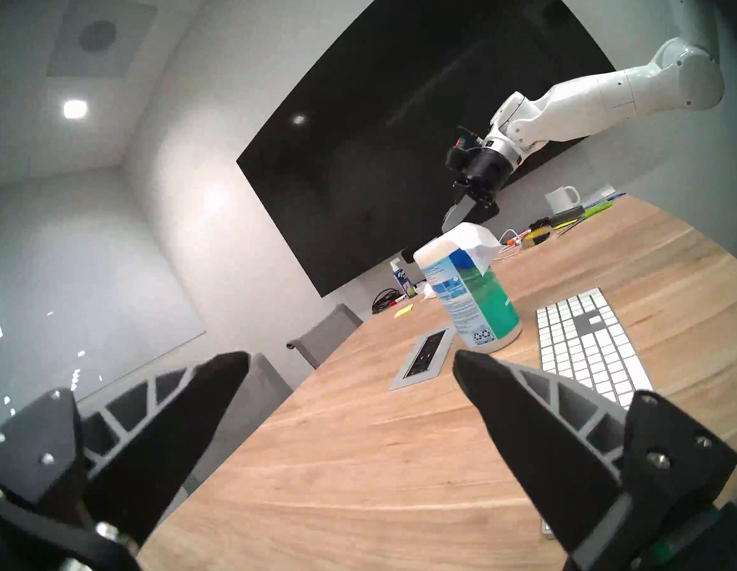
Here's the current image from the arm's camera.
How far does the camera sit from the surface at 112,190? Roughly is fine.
approximately 239cm
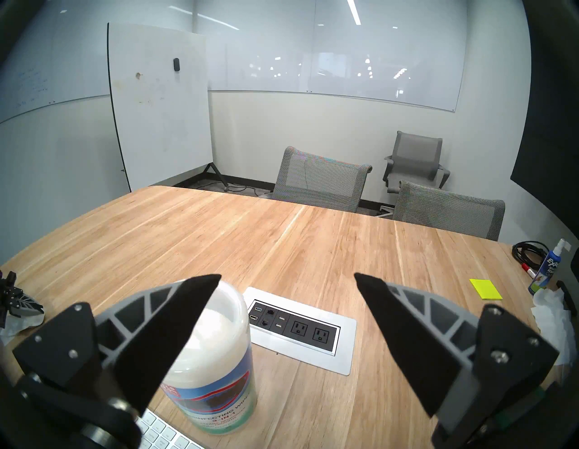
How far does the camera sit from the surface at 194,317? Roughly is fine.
approximately 9cm
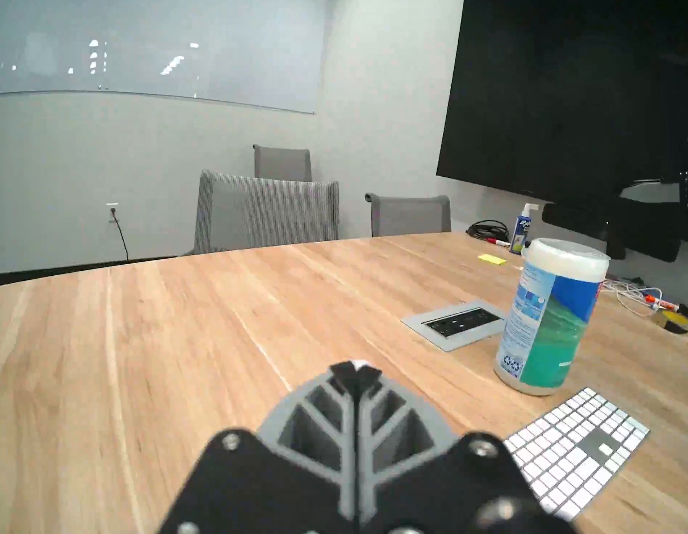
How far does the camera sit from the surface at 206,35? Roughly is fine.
approximately 217cm
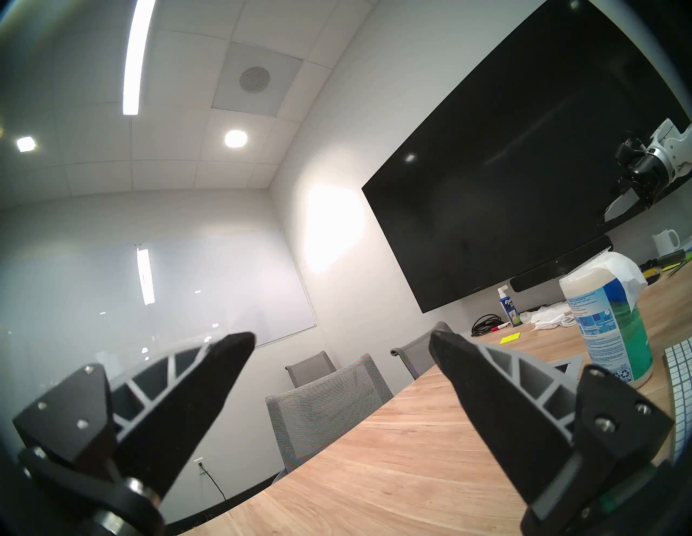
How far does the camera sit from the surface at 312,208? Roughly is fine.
approximately 256cm
